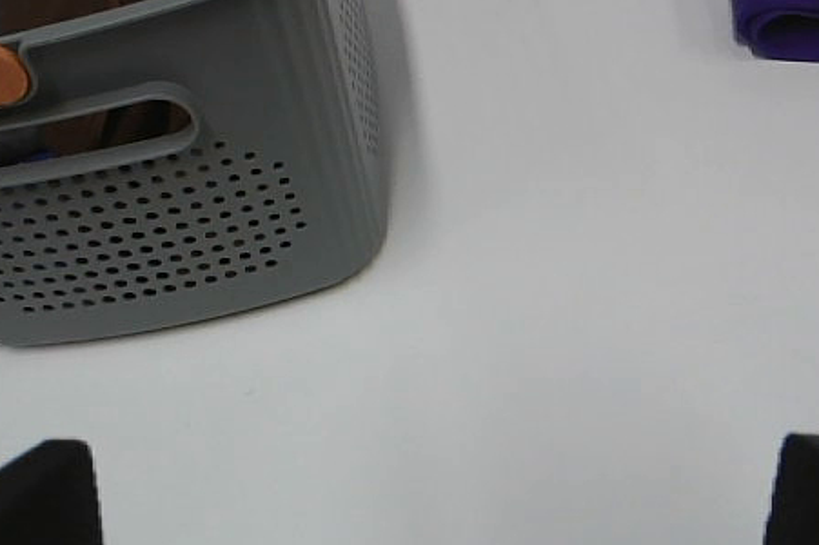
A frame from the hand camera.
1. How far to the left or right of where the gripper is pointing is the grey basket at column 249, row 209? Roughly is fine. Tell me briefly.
Best guess: 0.08 m left.
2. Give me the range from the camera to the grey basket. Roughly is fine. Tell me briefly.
Estimated at 0.41 m.
